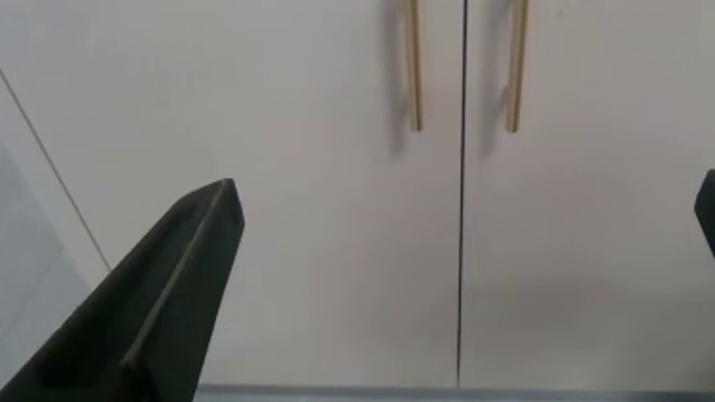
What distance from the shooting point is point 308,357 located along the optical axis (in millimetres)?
776

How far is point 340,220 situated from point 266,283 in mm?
132

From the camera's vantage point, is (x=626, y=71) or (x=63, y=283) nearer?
(x=626, y=71)

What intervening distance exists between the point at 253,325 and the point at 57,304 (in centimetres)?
20.2

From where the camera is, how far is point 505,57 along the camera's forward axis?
1.536ft

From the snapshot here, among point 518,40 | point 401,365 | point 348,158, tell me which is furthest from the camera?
point 401,365

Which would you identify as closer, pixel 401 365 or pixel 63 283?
pixel 63 283

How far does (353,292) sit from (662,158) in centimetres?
34.4

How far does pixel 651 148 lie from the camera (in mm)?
512

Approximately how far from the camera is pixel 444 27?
0.456 metres

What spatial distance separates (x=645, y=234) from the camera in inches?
22.88

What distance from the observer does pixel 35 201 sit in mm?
628

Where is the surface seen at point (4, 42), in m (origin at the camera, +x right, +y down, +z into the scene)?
(-0.271, -0.122, 0.513)

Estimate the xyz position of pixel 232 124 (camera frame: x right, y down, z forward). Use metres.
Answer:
(-0.104, -0.064, 0.538)

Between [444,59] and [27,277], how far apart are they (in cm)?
45.2

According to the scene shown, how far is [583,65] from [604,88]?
0.093 ft

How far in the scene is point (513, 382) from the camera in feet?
2.555

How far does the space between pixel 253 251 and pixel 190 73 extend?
0.678 feet

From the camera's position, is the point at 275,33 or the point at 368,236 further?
the point at 368,236

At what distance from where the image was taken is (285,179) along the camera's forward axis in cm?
57.4

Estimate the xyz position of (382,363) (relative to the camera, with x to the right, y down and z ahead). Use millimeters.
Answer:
(31, 203, 771)

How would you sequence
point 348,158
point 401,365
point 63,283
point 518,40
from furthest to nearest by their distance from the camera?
point 401,365 → point 63,283 → point 348,158 → point 518,40

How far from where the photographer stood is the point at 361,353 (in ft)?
2.497
